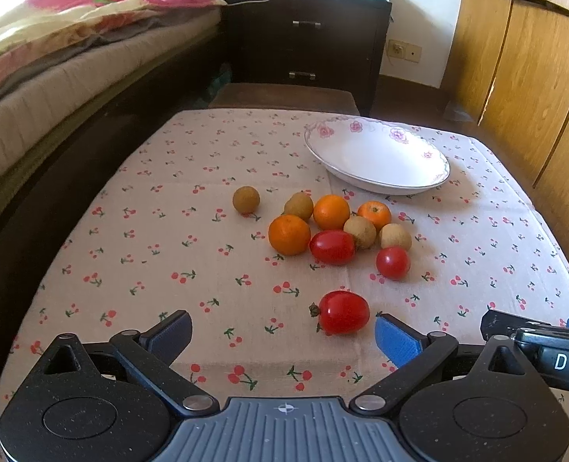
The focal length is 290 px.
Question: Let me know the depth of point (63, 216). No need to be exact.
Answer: Approximately 26 centimeters.

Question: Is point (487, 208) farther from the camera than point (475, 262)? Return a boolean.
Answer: True

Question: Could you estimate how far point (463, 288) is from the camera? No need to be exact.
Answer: Approximately 23 centimeters.

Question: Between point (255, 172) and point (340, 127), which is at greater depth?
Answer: Point (340, 127).

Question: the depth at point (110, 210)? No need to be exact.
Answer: Approximately 27 centimeters.

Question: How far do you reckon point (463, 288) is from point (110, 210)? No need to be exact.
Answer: Approximately 36 centimeters.

